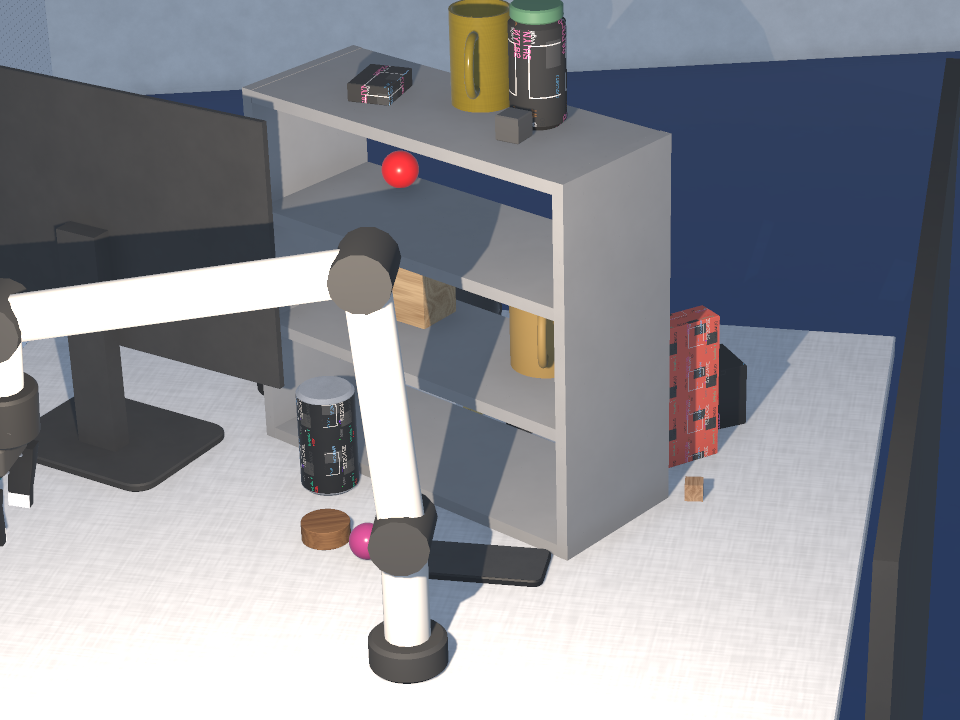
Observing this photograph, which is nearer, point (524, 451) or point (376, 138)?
point (376, 138)

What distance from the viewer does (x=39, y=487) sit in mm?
2874

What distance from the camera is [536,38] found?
2592 mm

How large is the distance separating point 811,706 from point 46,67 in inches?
78.31

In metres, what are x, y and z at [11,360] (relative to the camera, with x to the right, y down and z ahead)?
(-0.444, 0.000, 2.392)

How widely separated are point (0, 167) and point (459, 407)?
602 mm

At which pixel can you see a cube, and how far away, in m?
(513,125), 2.601 m

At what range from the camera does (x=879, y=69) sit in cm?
612.1

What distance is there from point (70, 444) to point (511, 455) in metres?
0.517

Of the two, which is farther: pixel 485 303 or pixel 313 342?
pixel 485 303

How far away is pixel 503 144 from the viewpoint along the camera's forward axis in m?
2.610

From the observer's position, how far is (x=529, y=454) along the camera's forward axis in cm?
288.5

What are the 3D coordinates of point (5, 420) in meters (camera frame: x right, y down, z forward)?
(-0.451, 0.058, 2.402)

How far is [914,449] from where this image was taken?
2.175m

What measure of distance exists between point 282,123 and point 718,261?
2.409 m

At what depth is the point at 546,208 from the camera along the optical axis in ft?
17.717

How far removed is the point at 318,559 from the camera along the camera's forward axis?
2.715m

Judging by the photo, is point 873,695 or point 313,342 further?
point 313,342
